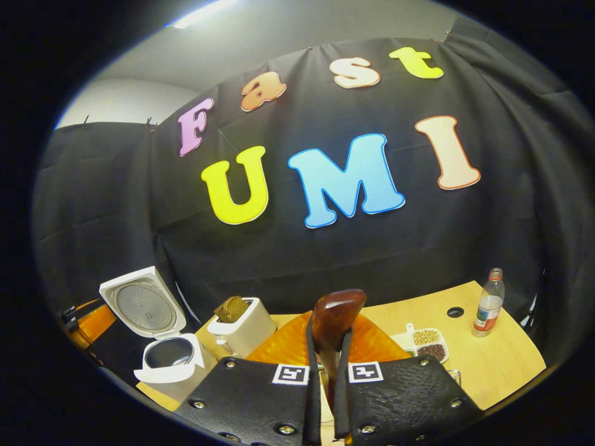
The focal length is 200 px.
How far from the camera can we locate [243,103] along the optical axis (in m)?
0.698

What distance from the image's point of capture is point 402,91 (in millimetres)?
514

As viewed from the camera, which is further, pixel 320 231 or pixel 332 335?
pixel 320 231

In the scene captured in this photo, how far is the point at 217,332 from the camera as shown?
439 millimetres

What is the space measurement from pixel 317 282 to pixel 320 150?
53.9 centimetres

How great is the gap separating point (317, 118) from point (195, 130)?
598 millimetres

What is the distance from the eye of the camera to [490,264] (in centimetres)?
47.4

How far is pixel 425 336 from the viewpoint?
35.2 cm

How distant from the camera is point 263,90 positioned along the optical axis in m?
0.667

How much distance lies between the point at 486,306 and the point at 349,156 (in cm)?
62.9

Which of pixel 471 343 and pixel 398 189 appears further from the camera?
pixel 398 189

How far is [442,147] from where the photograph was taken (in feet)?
1.650

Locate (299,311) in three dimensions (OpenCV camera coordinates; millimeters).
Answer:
(-4, 409, 747)

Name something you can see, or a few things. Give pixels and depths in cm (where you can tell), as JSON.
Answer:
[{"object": "wooden table", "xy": [504, 365]}, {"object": "open cooker", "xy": [170, 355]}, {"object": "plastic bottle", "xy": [488, 303]}, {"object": "spoon", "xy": [336, 313], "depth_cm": 9.0}]

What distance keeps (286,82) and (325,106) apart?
0.245m

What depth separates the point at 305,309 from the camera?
0.736 m

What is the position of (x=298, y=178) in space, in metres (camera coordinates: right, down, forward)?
(0.001, -0.173, 0.675)

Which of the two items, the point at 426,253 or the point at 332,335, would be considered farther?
the point at 426,253
